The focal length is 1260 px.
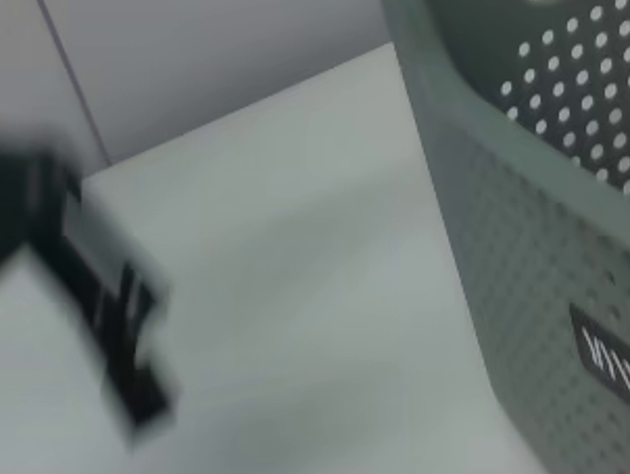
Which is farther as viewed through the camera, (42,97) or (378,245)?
(42,97)

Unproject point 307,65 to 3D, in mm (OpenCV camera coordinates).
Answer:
(-5, -113, 853)

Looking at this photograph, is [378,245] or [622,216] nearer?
[622,216]

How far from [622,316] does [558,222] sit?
0.102 feet

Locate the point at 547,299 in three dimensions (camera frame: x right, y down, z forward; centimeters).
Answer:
(6.5, 1.8, 36.1)

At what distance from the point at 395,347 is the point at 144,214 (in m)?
0.23

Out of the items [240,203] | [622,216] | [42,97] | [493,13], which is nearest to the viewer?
[622,216]

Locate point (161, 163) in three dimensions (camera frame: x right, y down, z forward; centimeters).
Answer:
(-9.3, -4.5, 77.0)

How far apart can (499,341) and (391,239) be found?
0.19m

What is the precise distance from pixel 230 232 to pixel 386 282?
119 mm

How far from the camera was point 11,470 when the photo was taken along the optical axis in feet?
1.78

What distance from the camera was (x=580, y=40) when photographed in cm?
47.8

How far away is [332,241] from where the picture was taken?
0.63m

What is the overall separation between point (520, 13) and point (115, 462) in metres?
0.24

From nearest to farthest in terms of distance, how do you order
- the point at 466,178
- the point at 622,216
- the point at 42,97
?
the point at 622,216 < the point at 466,178 < the point at 42,97

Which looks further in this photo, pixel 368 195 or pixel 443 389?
pixel 368 195

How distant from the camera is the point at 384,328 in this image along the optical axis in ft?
1.81

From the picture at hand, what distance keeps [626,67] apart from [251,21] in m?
0.38

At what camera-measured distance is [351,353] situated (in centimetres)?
54.3

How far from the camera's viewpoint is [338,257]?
61.3cm

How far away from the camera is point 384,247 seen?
61.0cm

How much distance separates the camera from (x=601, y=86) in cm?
48.8

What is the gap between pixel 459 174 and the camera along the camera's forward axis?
0.39 m
